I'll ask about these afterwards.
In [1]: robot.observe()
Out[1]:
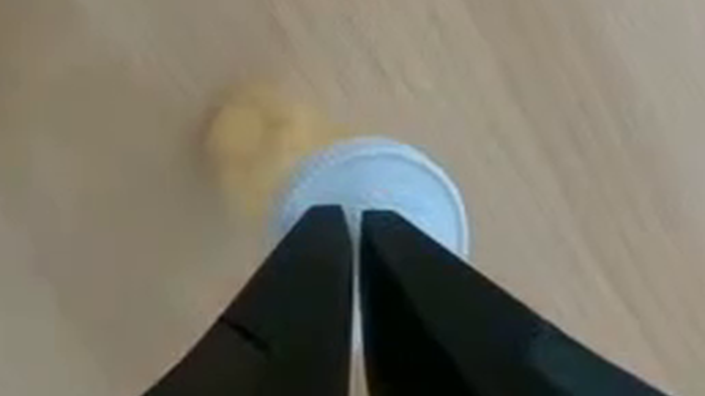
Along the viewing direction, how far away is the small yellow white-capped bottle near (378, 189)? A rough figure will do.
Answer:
roughly 0.11 m
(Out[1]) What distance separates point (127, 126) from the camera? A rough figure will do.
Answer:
roughly 0.16 m
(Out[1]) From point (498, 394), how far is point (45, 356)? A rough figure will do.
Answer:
roughly 0.12 m
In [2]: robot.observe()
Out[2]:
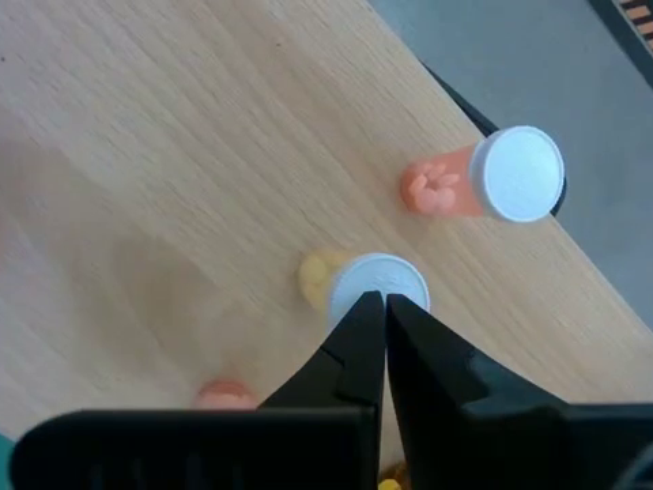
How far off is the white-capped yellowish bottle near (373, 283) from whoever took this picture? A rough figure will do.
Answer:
roughly 0.11 m
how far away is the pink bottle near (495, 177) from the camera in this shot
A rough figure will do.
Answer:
roughly 0.11 m
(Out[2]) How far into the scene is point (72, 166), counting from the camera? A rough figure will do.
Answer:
roughly 0.15 m
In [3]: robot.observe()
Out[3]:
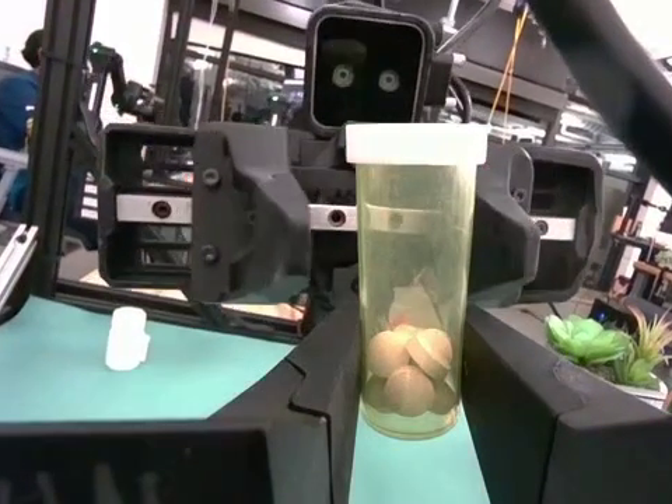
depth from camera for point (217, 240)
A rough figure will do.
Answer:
roughly 0.14 m
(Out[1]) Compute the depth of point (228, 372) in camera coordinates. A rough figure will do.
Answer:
roughly 0.07 m
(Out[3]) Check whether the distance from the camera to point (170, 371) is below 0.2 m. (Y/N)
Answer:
N
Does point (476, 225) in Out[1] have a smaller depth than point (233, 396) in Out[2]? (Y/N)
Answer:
N
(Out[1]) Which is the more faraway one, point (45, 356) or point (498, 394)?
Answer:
point (45, 356)
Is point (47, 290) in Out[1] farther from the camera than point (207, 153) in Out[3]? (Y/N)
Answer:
Y
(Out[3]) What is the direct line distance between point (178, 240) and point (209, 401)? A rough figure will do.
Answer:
roughly 0.35 m
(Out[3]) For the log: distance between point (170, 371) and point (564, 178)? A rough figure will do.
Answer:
roughly 0.46 m
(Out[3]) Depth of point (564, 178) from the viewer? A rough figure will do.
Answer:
roughly 0.18 m
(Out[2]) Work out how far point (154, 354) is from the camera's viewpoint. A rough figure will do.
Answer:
roughly 0.16 m
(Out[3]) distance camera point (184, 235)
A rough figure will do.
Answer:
roughly 0.17 m
